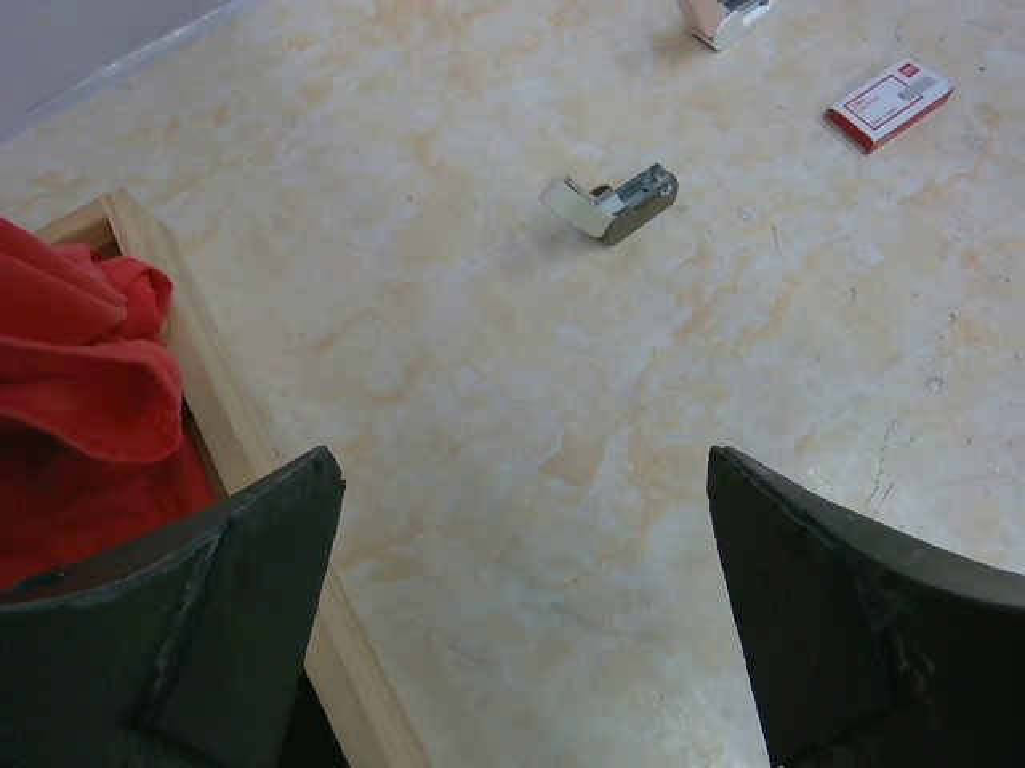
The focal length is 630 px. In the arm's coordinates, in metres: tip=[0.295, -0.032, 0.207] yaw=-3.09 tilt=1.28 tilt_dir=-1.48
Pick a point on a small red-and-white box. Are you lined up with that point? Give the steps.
Small red-and-white box: pixel (905, 92)
Going straight down, the gripper lands at: (584, 567)
Offset right in the image ~ 0.218 m
Offset up in the image ~ 0.290 m
Image right, in the arm's axes = (cos(yaw), sin(yaw)) = (cos(-3.09), sin(-3.09)) = (-0.999, -0.052)
Image up, in the arm's axes = (-sin(yaw), cos(yaw)) = (0.052, -0.999)
Move = offset right * image right + offset up * image up = 0.218 * (-0.999, -0.052) + 0.290 * (0.052, -0.999) = (-0.203, -0.301) m
New position = tip + move = (0.295, -0.032) + (-0.203, -0.301) = (0.092, -0.333) m
Length of the move = sqrt((-0.203)**2 + (-0.301)**2) = 0.363 m
Lined up (within 0.02 m)? 0.363 >= 0.02, so no
